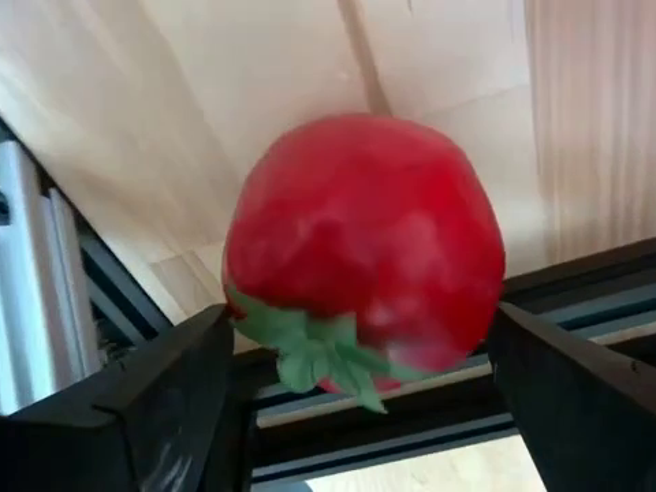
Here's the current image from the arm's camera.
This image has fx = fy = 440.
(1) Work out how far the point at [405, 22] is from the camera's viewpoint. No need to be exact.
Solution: About 12 cm.
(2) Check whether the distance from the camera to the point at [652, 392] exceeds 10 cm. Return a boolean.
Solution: false
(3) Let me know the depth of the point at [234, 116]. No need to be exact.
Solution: Close to 13 cm.
